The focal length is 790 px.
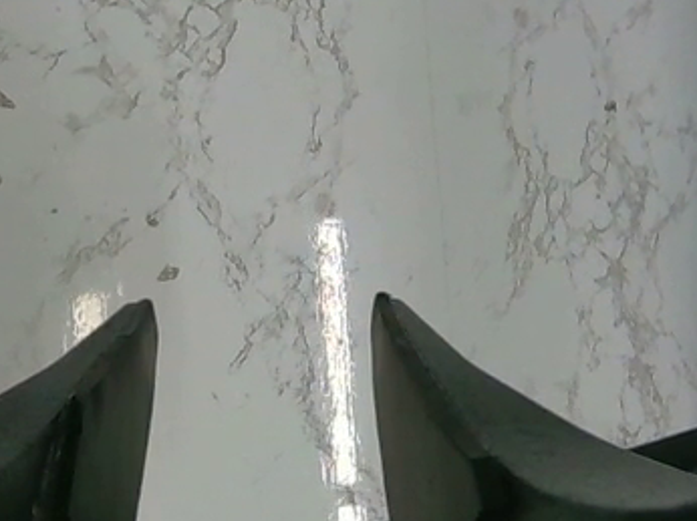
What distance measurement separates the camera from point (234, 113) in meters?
0.376

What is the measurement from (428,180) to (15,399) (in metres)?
0.370

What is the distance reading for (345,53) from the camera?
41.6 centimetres

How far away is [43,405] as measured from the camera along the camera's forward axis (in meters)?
0.092

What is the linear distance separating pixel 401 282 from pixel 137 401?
31.6cm

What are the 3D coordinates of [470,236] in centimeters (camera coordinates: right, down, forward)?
(6.9, -1.4, 46.6)

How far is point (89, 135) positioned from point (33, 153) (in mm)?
26

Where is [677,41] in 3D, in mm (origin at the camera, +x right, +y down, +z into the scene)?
(240, -162, 595)

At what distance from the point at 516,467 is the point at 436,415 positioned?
1.9 cm

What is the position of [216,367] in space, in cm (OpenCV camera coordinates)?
(-6.2, 5.0, 36.8)

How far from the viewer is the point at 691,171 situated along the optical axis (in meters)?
0.599

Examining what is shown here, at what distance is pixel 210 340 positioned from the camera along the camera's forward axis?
366 millimetres

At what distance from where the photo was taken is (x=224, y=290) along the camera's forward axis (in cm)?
37.1

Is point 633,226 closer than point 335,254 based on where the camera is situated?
No

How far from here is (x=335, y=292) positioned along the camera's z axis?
409mm

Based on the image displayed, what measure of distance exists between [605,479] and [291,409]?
329 mm

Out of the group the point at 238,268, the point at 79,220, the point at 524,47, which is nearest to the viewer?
the point at 79,220

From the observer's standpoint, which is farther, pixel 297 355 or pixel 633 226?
pixel 633 226

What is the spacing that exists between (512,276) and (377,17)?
17.3cm

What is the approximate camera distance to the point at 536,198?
500mm

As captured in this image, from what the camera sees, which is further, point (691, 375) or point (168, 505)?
point (691, 375)

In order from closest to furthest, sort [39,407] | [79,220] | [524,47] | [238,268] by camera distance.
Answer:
[39,407], [79,220], [238,268], [524,47]

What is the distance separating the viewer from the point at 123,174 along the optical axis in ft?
1.124
